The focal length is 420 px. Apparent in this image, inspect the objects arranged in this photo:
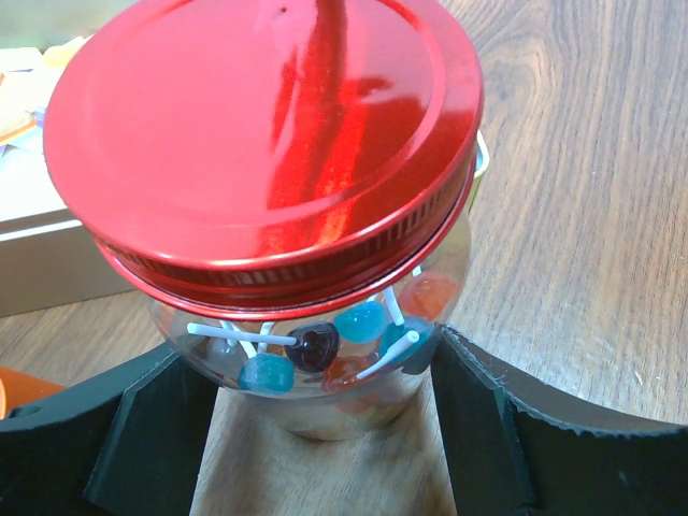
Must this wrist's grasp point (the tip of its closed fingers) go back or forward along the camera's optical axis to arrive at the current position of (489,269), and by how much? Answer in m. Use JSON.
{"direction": "forward", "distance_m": 0.040}

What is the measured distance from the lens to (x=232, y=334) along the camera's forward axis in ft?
0.224

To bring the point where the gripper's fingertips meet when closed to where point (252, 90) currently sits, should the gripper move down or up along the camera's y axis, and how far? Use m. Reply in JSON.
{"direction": "up", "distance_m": 0.048}

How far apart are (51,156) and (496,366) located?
9.6cm

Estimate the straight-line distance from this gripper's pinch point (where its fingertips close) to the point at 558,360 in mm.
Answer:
95

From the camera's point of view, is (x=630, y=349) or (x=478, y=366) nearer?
(x=478, y=366)

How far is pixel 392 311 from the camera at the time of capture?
0.073 m

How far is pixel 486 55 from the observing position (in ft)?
0.849

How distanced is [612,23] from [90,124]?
326mm

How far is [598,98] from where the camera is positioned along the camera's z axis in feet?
0.778

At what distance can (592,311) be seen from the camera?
6.96 inches

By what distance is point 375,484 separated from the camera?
149mm

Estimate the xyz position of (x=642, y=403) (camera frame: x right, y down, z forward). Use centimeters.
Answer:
(11.1, 5.4, 15.8)

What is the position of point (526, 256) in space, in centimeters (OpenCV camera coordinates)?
(8.0, -0.2, 19.0)

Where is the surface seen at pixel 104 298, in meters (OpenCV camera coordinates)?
(-0.112, 0.017, 0.189)

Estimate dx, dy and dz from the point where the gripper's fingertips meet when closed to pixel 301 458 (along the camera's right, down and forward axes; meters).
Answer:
(-0.010, 0.048, 0.006)

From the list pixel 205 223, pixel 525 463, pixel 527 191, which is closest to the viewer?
pixel 205 223

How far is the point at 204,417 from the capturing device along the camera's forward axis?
12.3 centimetres

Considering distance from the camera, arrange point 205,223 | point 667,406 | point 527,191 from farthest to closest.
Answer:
1. point 527,191
2. point 667,406
3. point 205,223

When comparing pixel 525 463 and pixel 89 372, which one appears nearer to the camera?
pixel 525 463

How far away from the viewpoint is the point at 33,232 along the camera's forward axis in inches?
5.66

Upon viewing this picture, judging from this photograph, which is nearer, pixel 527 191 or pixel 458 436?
pixel 458 436

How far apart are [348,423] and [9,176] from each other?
0.228 meters

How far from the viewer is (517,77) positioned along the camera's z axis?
0.814 ft

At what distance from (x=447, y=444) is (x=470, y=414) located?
2.7 cm

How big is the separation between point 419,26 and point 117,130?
0.151 feet

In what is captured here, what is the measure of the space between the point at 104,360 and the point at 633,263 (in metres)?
0.235
